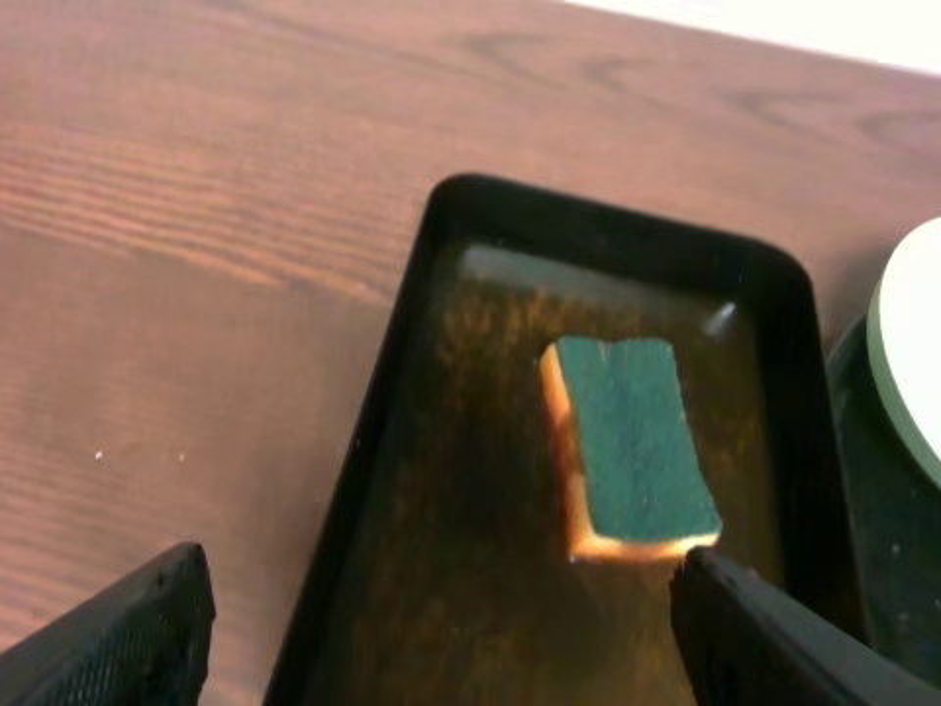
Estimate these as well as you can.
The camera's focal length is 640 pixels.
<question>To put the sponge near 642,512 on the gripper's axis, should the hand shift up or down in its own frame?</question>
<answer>down</answer>
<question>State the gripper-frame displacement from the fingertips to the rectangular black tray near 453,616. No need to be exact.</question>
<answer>right by 0 centimeters, down by 12 centimeters, forward by 10 centimeters</answer>
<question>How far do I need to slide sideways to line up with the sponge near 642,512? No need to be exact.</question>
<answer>right by 7 centimeters</answer>
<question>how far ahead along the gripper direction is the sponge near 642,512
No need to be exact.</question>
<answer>~11 centimeters</answer>
